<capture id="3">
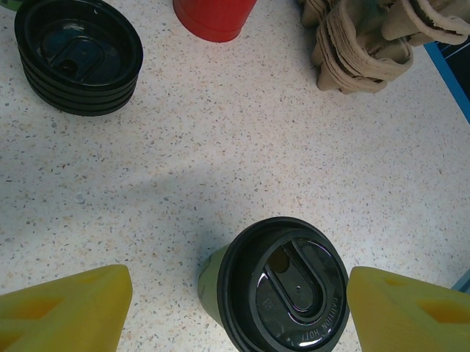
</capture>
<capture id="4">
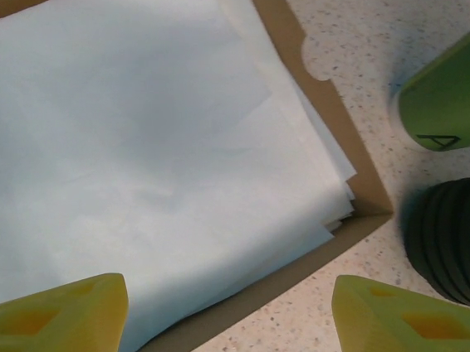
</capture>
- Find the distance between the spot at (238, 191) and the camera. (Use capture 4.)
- 204 millimetres
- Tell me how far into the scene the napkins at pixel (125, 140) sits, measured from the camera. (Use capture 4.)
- 190 millimetres
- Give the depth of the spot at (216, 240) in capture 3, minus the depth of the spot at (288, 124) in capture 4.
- 58 millimetres
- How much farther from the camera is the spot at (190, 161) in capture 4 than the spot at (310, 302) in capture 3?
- 32 millimetres
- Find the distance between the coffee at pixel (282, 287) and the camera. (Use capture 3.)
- 163 millimetres
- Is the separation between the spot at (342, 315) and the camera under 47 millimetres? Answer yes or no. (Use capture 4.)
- no
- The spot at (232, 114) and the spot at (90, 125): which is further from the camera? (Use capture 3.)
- the spot at (232, 114)
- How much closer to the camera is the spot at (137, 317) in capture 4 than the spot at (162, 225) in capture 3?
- 88 millimetres
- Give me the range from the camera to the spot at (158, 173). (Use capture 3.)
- 276 millimetres
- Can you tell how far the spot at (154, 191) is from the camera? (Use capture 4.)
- 190 millimetres
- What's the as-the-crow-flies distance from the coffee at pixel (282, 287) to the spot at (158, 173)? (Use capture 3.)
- 165 millimetres
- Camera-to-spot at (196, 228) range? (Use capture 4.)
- 193 millimetres
